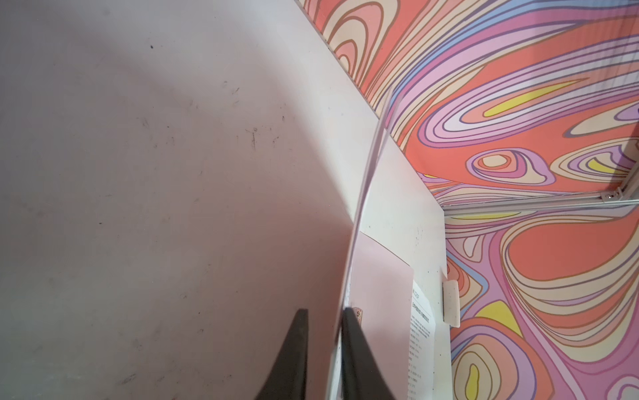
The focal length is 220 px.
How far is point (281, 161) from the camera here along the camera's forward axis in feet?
0.812

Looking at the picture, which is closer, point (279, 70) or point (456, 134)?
point (279, 70)

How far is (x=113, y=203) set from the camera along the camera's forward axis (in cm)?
13.8

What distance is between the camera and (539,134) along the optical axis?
1.660 ft

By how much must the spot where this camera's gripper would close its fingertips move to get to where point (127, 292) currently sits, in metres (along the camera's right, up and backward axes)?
(-0.119, -0.005, -0.044)

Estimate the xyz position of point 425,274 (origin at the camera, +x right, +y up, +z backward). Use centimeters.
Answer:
(26.9, -18.9, -58.2)

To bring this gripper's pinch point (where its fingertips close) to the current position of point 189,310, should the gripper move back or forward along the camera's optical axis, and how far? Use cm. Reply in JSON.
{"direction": "forward", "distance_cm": 6.9}

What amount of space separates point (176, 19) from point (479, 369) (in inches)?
39.10

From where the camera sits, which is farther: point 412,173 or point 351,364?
point 412,173

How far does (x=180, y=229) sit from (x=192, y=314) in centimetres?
5.9

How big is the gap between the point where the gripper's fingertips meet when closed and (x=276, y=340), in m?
0.151

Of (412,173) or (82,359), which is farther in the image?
(412,173)

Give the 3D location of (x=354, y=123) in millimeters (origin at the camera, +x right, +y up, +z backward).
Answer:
(57, 117, -387)

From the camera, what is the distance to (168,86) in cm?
16.9

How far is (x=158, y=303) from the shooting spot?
14.9cm

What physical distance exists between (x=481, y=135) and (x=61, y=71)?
670 millimetres

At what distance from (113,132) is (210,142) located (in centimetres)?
6.1

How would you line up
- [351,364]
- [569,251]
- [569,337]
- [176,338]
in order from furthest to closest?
1. [569,251]
2. [569,337]
3. [176,338]
4. [351,364]

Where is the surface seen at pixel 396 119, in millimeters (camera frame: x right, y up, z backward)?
(174, 166, -518)

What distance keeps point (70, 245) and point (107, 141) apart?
2.35 inches

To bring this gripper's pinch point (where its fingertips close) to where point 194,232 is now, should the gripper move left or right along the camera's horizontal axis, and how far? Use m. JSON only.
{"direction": "left", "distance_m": 0.097}

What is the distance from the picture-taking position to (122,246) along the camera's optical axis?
139mm

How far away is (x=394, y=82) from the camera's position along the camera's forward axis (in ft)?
1.432

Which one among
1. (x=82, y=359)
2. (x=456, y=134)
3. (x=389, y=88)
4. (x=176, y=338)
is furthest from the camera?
(x=456, y=134)

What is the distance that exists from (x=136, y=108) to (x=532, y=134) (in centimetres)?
70.8

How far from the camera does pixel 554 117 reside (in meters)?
0.461

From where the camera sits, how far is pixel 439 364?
58.2 cm
